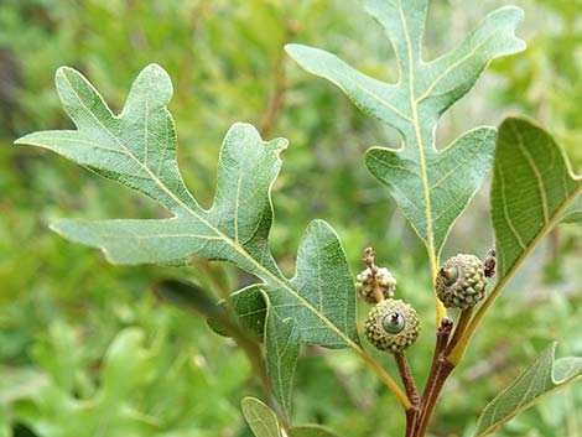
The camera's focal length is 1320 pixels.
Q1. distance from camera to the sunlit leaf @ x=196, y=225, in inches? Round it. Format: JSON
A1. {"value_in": 12}

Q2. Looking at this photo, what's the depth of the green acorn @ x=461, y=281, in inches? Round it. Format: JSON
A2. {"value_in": 12}

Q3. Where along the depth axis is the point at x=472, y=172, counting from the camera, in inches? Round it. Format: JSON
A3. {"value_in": 13}

